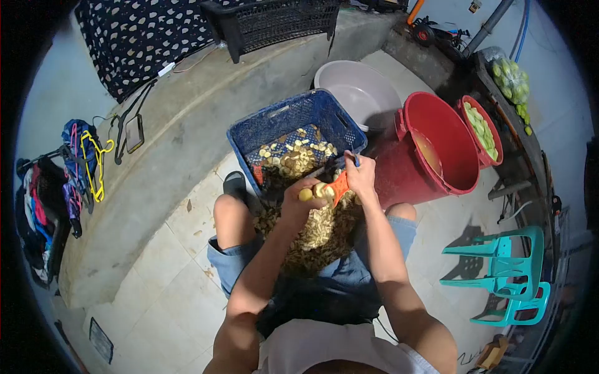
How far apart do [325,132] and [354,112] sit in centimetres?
40.4

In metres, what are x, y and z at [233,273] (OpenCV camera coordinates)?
(-0.176, 0.209, 0.396)

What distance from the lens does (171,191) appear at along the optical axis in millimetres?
712

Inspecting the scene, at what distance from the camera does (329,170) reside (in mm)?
837

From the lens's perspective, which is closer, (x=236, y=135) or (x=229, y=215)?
(x=229, y=215)

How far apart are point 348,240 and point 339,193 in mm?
588

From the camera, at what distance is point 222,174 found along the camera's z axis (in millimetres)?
911

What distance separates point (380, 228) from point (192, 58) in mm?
992

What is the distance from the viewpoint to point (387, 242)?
1.299 ft

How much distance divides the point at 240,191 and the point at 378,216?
0.694m

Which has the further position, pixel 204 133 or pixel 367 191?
pixel 204 133

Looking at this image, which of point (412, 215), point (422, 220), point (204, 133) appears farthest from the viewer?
point (422, 220)

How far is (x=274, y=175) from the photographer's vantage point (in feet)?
3.182

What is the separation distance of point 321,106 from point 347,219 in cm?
58.9

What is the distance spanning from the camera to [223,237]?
407mm

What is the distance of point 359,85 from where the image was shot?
1.205m

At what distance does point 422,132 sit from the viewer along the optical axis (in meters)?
0.853

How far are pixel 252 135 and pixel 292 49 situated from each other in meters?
0.450

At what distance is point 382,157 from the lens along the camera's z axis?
764mm

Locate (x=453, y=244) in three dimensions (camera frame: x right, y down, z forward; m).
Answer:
(1.113, 0.447, 1.093)

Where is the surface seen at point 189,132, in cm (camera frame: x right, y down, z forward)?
(-45.0, -20.1, 61.0)

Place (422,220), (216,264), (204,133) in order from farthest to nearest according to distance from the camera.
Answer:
(422,220)
(204,133)
(216,264)

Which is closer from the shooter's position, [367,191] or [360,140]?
[367,191]
